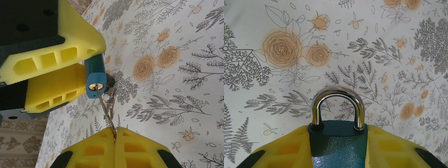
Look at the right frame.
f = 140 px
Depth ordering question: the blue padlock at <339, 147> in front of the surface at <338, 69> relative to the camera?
Yep.
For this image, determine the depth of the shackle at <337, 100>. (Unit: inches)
7.9 inches.
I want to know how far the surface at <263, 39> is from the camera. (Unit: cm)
14.1 centimeters.
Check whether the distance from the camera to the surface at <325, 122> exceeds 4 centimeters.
Yep.
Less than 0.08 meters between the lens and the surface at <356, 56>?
Nope.
